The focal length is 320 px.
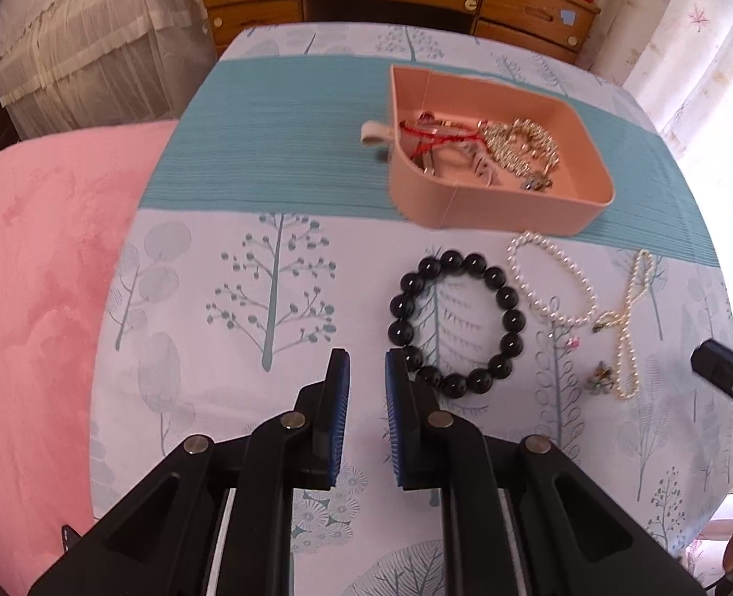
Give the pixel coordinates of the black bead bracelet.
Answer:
(457, 324)

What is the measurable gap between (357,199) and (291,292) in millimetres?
82

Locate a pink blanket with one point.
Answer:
(38, 282)

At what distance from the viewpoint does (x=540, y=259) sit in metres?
0.21

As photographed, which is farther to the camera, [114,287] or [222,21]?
[222,21]

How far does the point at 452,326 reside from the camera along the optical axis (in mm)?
193

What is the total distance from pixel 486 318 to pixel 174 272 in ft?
0.70

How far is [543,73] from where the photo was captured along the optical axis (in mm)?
310

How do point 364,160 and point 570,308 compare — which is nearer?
point 570,308

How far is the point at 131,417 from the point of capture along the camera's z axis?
0.531ft

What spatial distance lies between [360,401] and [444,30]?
0.97 meters

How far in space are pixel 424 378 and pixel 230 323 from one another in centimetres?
12.2

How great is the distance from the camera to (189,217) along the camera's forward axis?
212mm

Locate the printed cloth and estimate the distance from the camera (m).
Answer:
(272, 150), 0.236 m

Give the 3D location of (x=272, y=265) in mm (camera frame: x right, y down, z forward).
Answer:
(-61, -21, 202)

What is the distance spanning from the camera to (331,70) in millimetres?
280

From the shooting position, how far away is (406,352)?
17.8 centimetres

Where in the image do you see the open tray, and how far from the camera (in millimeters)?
(481, 213), 198 millimeters

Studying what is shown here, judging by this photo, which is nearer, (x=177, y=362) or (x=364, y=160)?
(x=177, y=362)

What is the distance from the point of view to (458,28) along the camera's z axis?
64.0 cm

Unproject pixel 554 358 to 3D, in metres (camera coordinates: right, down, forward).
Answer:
(0.125, 0.043, 0.186)
